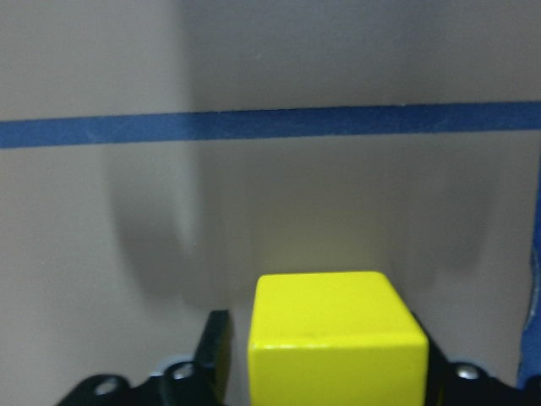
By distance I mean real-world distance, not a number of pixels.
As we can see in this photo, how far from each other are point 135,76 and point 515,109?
140mm

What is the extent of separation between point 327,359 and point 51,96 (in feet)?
0.436

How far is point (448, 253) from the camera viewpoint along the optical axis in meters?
0.160

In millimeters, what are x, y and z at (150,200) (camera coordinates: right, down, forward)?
(-50, 0, 156)

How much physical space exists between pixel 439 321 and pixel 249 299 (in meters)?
0.081

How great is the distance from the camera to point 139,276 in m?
0.164

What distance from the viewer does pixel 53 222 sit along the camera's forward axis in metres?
0.158

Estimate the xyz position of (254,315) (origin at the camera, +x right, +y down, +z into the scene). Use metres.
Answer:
(-0.007, 0.036, 0.126)

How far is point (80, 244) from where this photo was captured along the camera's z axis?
160 millimetres

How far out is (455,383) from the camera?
0.102 meters

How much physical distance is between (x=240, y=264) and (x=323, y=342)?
2.39 inches

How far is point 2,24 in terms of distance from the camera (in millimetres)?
140

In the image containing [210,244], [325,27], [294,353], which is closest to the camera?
[294,353]

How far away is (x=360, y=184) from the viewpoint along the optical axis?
153 mm

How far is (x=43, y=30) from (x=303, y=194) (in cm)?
11.2

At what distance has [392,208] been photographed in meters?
0.156

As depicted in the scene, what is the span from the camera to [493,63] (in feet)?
0.466

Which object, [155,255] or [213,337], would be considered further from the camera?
[155,255]

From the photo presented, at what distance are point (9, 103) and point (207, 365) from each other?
0.396 feet

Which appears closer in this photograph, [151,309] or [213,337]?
[213,337]

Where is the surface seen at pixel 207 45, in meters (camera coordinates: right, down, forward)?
(-0.025, -0.056, 0.142)

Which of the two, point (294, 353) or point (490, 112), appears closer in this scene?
point (294, 353)

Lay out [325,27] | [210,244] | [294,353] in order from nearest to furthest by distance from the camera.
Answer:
[294,353]
[325,27]
[210,244]
